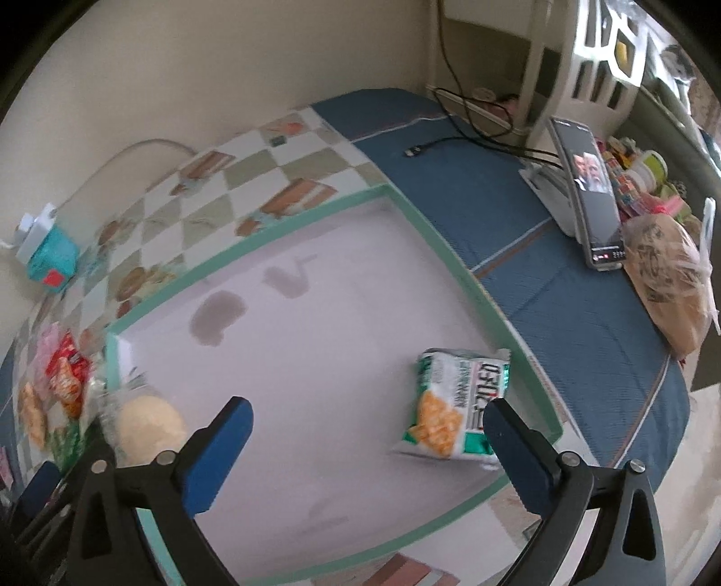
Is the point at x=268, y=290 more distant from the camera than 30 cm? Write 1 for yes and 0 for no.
0
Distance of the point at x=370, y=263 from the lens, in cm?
around 21.1 cm
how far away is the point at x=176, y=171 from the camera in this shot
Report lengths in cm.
around 30.0 cm
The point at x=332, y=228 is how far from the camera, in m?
around 0.225 m
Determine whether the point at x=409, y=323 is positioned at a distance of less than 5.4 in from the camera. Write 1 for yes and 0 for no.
0
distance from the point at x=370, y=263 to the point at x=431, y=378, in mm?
around 104 mm
